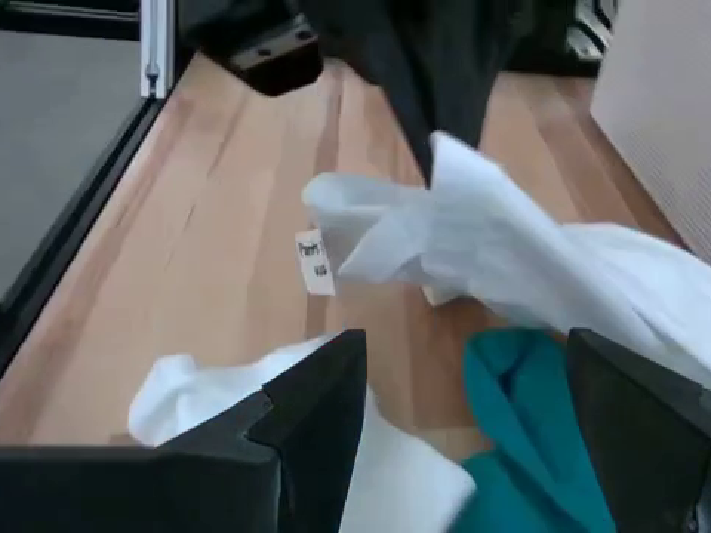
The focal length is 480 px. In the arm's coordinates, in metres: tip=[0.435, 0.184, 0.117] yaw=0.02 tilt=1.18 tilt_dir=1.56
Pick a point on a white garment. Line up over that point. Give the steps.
White garment: pixel (411, 489)
Spot straight below the gripper: (429, 508)
Error right in the image ≈ -0.007 m
Error up in the image ≈ 0.007 m
Image right, in the arm's axes = (cos(yaw), sin(yaw)) = (cos(0.02), sin(0.02)) = (1.000, 0.020)
Image up, in the arm's axes = (-sin(yaw), cos(yaw)) = (-0.020, 1.000)
Move = error right × image right + error up × image up = -0.007 × (1.000, 0.020) + 0.007 × (-0.020, 1.000) = (-0.007, 0.007) m
Goal = tip + move = (0.435, 0.184) + (-0.007, 0.007) = (0.428, 0.191) m
Distance to move = √((-0.007)² + 0.007²) = 0.010 m
Lined up already (within 0.02 m)? 0.010 < 0.02, so yes
